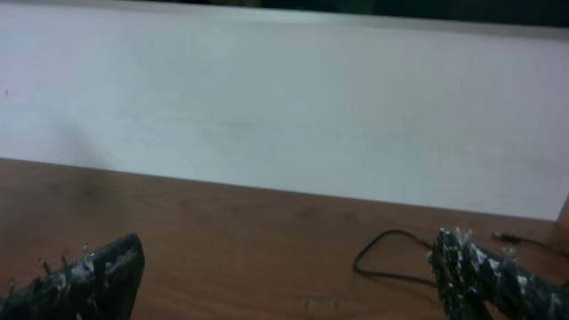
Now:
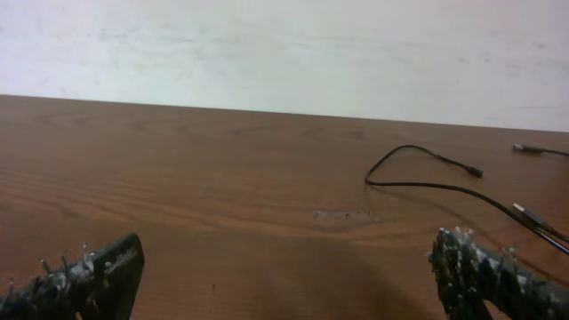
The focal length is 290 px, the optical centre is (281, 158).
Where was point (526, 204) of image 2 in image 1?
hidden
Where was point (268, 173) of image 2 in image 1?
[263, 255]
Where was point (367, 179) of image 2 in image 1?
[356, 265]
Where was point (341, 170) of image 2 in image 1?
[332, 254]
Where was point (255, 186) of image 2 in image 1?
[250, 269]
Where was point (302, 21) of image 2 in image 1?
[300, 113]
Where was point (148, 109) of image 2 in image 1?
[153, 180]
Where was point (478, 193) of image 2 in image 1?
hidden
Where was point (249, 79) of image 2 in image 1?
[249, 158]
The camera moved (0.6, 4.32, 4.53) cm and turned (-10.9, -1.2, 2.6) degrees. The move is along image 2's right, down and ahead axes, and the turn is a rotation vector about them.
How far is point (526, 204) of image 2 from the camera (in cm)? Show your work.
Same point in image 1: hidden, so can't triangulate
Depth ≈ 38.9 cm
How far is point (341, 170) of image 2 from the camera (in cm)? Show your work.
Same point in image 1: (332, 254)
Lens distortion: small
Without the rotation = (332, 254) rotated by (10.9, 1.2, -2.6) degrees = (339, 194)
Shift in y = 194 - 170 = 24 px
Pixels from centre = 194 - 158 = 36 px
Depth = (focal length × move down - pixels from centre × move ahead) / shift = (290 × 4.32 - 36 × 4.53) / 24 = (1252.8 - 163.08) / 24 = 1089.72 / 24 = 45.4 cm
